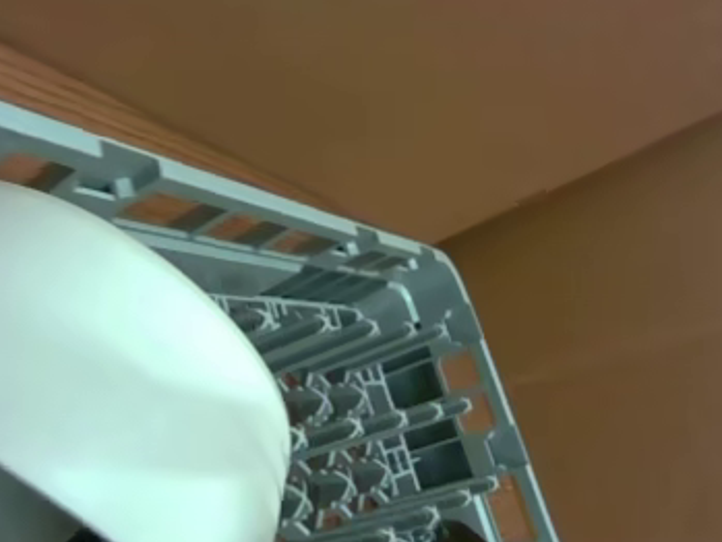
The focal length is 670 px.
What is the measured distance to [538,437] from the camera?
0.734m

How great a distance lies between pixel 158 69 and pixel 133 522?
375 millimetres

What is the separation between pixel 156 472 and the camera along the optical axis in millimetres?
96

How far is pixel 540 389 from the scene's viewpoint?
739 millimetres

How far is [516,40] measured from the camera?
0.488 meters

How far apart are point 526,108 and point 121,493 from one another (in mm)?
532

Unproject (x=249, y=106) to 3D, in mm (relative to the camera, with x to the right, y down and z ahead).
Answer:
(-79, -115, 471)

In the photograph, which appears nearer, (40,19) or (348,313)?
(40,19)

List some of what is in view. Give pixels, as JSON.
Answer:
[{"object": "bowl", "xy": [13, 371]}]

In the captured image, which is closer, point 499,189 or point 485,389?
point 485,389

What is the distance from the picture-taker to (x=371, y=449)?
0.478 m

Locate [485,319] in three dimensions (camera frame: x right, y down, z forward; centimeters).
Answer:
(13.7, 5.6, 77.8)

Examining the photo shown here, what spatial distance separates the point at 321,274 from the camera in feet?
1.417

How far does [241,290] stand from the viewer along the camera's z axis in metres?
0.387

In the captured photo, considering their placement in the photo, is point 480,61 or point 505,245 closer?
point 480,61

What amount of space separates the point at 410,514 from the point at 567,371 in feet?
1.095

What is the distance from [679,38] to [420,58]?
204mm

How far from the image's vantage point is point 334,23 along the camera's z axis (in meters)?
0.425
